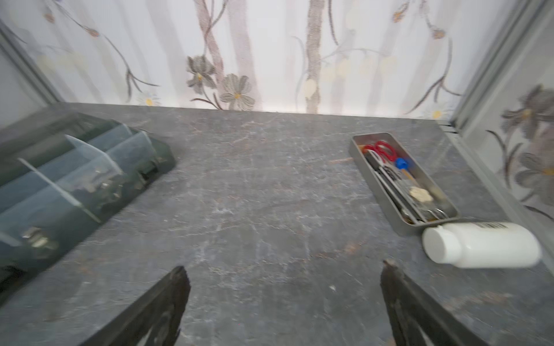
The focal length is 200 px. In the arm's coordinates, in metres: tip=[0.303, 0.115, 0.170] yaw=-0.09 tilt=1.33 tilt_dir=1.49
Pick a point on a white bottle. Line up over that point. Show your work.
White bottle: pixel (486, 245)
Spot straight below the gripper: below the picture
Gap right in the picture ≈ 0.234 m
Gap up in the picture ≈ 0.076 m
Picture right, in the arm's axes = (cos(yaw), sin(yaw)) = (cos(-0.09), sin(-0.09)) = (0.996, -0.090)
Picture up, in the arm's axes = (-sin(yaw), cos(yaw)) = (0.090, 0.996)
Move = gap right · picture right + gap up · picture up = 0.234 · (0.996, -0.090) + 0.076 · (0.090, 0.996) = (0.240, 0.055) m
New position = tip + move = (0.303, 0.115) + (0.240, 0.055) = (0.543, 0.170) m
Length of the move = √(0.240² + 0.055²) = 0.246 m
Lined up already (within 0.02 m)? 0.246 ≥ 0.02, so no
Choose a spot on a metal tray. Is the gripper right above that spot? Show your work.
Metal tray: pixel (356, 150)
Spot straight below the gripper: below the picture
Gap right in the picture ≈ 0.141 m
Gap up in the picture ≈ 0.268 m
Picture right, in the arm's axes = (cos(yaw), sin(yaw)) = (cos(-0.09), sin(-0.09)) = (0.996, -0.090)
Picture up, in the arm's axes = (-sin(yaw), cos(yaw)) = (0.090, 0.996)
Move = gap right · picture right + gap up · picture up = 0.141 · (0.996, -0.090) + 0.268 · (0.090, 0.996) = (0.165, 0.254) m
New position = tip + move = (0.303, 0.115) + (0.165, 0.254) = (0.468, 0.369) m
Length of the move = √(0.165² + 0.254²) = 0.303 m
Lined up (within 0.02 m)? 0.303 ≥ 0.02, so no
